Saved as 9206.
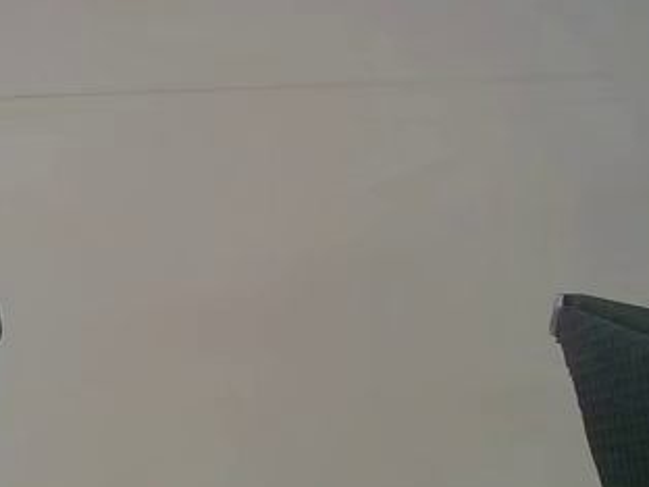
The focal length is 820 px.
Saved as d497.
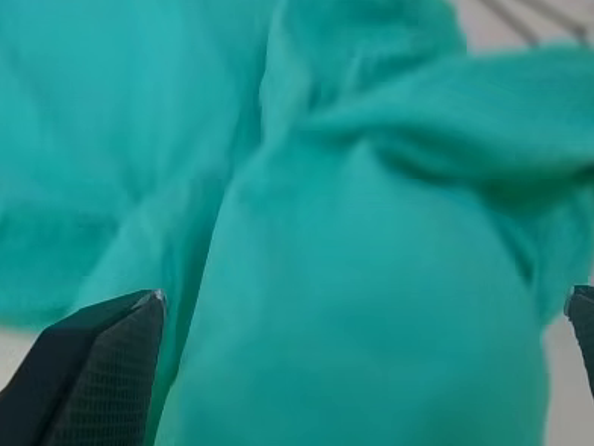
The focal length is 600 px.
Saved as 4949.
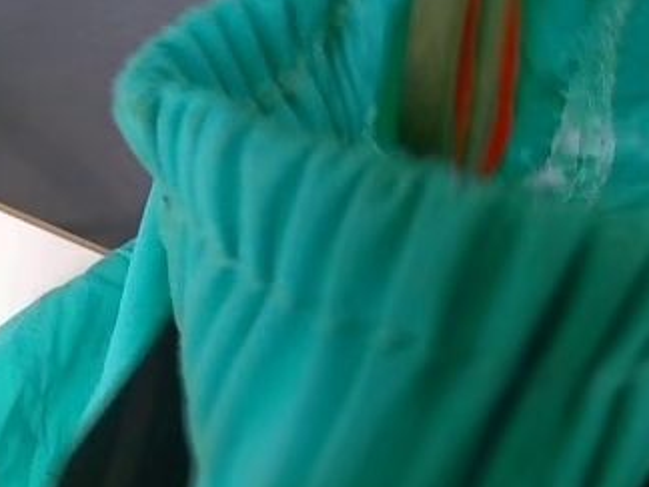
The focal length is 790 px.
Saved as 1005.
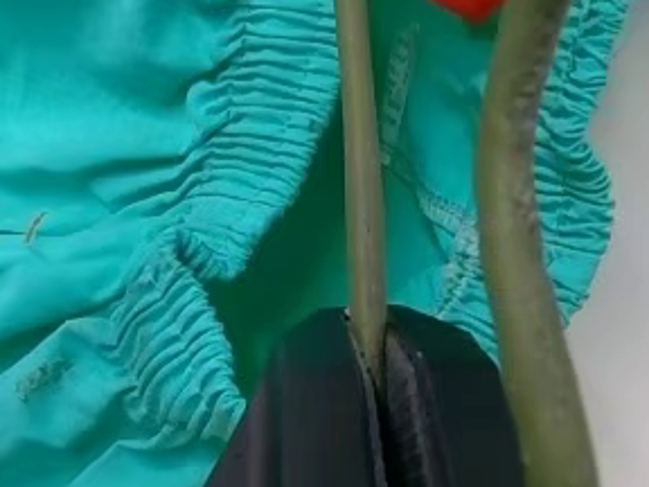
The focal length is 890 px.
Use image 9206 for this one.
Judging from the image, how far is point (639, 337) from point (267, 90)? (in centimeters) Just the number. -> 27.7
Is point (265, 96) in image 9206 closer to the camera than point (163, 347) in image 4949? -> No
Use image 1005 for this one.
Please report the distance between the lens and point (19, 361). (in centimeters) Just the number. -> 14.3
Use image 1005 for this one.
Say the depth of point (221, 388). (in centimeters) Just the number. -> 13.5
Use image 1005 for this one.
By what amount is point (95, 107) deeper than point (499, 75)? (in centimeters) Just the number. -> 9.2
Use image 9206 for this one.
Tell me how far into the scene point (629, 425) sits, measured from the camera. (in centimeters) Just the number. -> 8.9
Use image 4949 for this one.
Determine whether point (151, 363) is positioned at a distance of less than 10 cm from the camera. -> Yes
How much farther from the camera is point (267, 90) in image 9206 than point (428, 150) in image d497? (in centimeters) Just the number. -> 14.4
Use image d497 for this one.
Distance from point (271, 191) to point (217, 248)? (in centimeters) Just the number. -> 2.9
